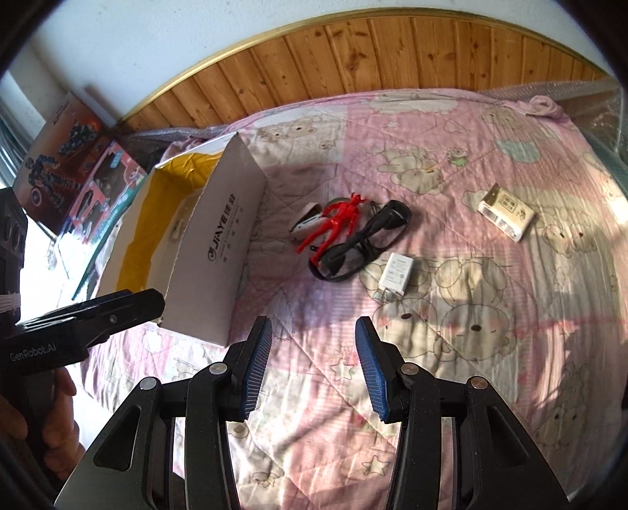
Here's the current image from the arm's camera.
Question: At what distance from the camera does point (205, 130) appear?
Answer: 617mm.

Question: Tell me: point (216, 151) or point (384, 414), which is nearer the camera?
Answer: Point (384, 414).

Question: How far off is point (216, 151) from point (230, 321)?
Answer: 287mm.

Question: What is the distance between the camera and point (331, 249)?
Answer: 301mm.

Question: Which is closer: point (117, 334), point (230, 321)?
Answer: Point (230, 321).

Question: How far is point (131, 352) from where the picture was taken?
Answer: 359mm.

